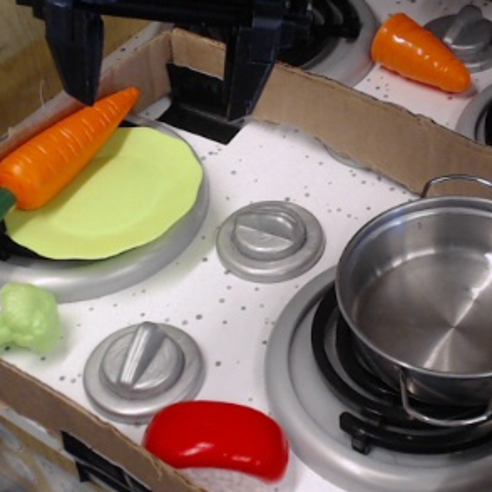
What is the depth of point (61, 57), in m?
0.357
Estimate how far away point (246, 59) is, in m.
0.356
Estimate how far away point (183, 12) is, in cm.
35.1
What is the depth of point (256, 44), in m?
0.350
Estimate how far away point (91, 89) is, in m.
0.373
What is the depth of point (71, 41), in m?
0.350
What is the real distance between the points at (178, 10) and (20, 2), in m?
0.054
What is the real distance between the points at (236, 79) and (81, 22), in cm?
5.7
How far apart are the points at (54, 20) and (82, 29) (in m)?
0.010
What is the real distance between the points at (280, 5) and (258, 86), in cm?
3.3
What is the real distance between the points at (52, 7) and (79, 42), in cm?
1.7
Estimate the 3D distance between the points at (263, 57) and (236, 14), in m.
0.017
